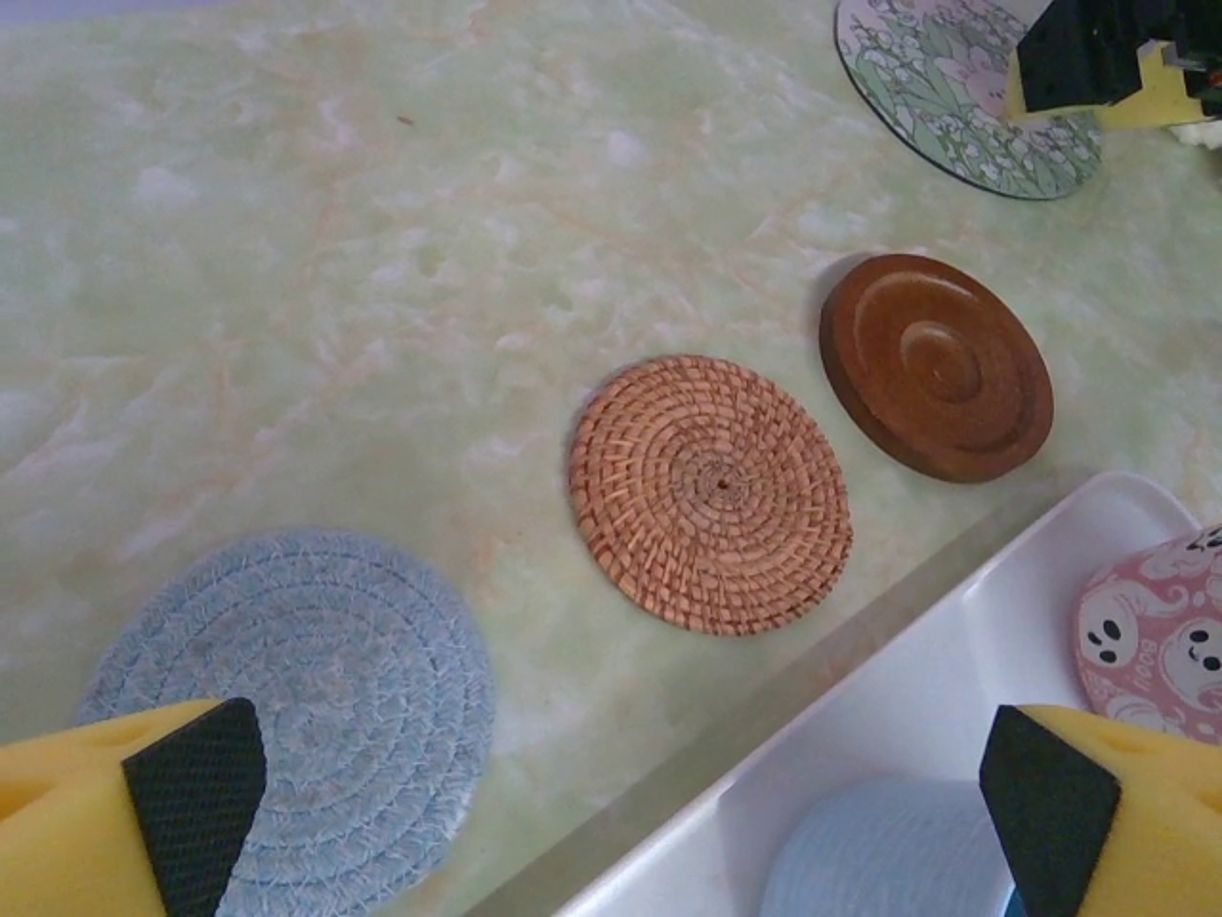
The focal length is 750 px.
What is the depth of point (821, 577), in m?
0.265
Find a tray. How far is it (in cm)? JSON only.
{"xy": [917, 707], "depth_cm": 25.6}
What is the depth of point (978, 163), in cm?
40.3
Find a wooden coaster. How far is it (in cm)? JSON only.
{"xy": [936, 365], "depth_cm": 32.4}
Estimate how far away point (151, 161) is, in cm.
26.5
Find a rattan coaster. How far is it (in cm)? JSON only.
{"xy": [711, 491], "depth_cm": 26.8}
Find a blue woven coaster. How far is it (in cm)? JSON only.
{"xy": [287, 707], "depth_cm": 20.0}
